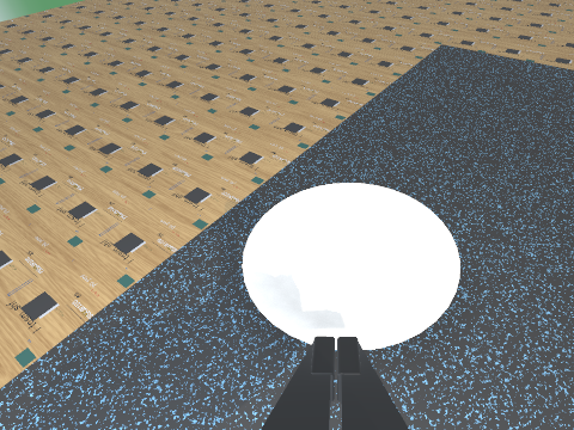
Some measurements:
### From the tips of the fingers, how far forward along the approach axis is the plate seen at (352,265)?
21.2 cm

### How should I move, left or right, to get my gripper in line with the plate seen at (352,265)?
right

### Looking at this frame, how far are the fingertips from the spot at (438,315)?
17.5 cm

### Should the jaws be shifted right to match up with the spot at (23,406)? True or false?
false

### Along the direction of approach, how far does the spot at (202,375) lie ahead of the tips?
12.2 cm

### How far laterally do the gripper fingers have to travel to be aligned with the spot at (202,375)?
left by 11.0 cm

